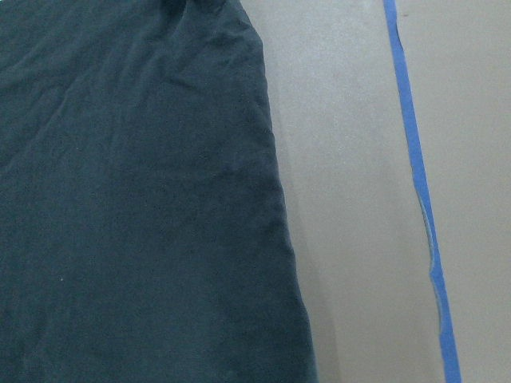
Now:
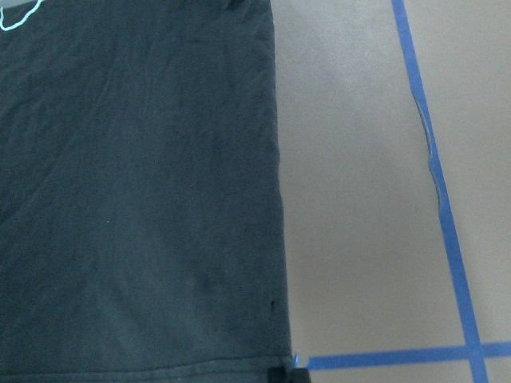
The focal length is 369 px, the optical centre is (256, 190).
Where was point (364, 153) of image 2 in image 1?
[358, 251]
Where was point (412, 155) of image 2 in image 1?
[412, 260]
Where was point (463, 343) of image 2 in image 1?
out of view
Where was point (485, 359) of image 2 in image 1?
out of view
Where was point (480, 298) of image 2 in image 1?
out of view
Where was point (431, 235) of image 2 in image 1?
[430, 361]
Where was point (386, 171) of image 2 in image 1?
[382, 275]
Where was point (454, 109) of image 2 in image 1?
[460, 212]
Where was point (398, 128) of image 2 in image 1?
[397, 226]
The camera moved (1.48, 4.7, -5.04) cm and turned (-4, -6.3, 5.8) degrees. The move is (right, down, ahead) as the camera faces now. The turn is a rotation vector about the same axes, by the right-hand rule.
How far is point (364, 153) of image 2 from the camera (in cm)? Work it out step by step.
Match in image 1: (358, 251)
Lens distortion: small
Without the rotation = (358, 251) rotated by (4, 6.3, -5.8) degrees = (407, 214)
Disparity in y = 214 - 153 = 61 px
Pixels from centre = 214 - 190 = 24 px
Depth = (focal length * move down - pixels from centre * move ahead) / disparity = (369 * 4.7 - 24 * (-5.04)) / 61 = (1734.3 - (-120.96)) / 61 = 1855.26 / 61 = 30.4 cm
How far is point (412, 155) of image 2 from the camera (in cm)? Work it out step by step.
Match in image 1: (412, 260)
Lens distortion: small
Without the rotation = (412, 260) rotated by (4, 6.3, -5.8) degrees = (466, 218)
Disparity in y = 218 - 155 = 63 px
Pixels from centre = 218 - 190 = 28 px
Depth = (focal length * move down - pixels from centre * move ahead) / disparity = (369 * 4.7 - 28 * (-5.04)) / 63 = (1734.3 - (-141.12)) / 63 = 1875.42 / 63 = 29.8 cm
